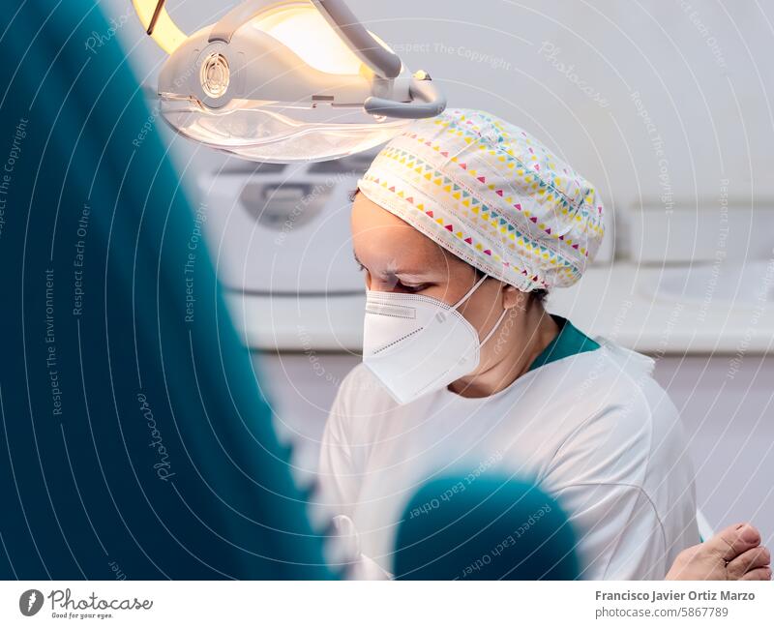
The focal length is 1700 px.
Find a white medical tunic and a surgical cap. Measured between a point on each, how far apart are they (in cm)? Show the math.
White medical tunic: at (534, 439), depth ≈ 183.4 cm
Surgical cap: at (490, 198), depth ≈ 175.7 cm
Gap across the image ≈ 26.1 cm
Depth gap = 183.4 − 175.7 = 7.7 cm
Distance = √(gap across the image² + depth gap²) = √(26.1² + 7.7²) = 27.2 cm
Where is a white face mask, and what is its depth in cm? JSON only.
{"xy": [419, 342], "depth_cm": 181.3}
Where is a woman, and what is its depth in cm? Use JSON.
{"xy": [498, 354], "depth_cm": 185.5}
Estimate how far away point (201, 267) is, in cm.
194.2
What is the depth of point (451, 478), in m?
1.899
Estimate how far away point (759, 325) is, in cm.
189.1
